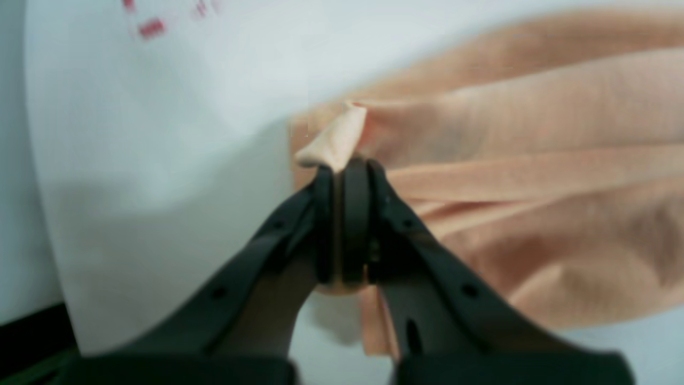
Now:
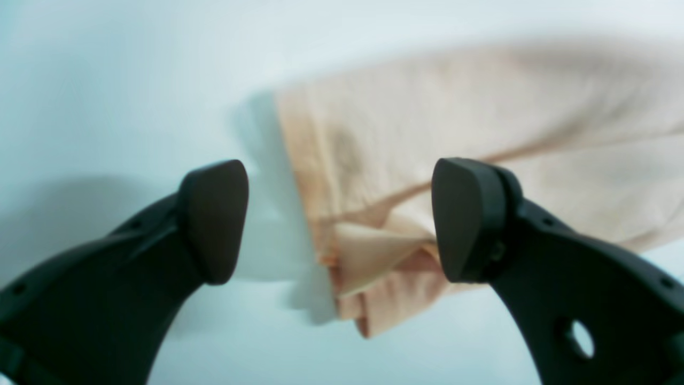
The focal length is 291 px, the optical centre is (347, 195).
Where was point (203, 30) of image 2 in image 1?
[255, 115]
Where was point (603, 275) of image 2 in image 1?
on the gripper
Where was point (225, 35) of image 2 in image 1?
[273, 115]
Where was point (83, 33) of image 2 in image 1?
[168, 138]
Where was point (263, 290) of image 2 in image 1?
[334, 346]
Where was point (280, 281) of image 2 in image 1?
[348, 339]
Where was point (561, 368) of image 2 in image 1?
on the gripper
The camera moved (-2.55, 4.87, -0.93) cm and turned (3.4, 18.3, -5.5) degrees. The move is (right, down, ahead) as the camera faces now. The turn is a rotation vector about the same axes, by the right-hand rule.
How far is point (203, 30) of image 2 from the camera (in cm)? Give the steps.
Match in image 1: (255, 115)
Lens distortion: small
With the camera's turn undone = (255, 115) rotated by (-3.4, -18.3, 5.5) degrees = (149, 107)
Shift in y = 107 − 30 = 77 px
Pixels from centre = 107 − 195 = -88 px
Depth = (focal length × move down − pixels from centre × move ahead) / shift = (291 × 4.87 − (-88) × (-0.93)) / 77 = (1417.17 − 81.84) / 77 = 1335.33 / 77 = 17.3 cm
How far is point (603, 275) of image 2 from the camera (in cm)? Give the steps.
Match in image 1: it moves with the camera, so can't triangulate
Depth by eye ≈ 5.3 cm
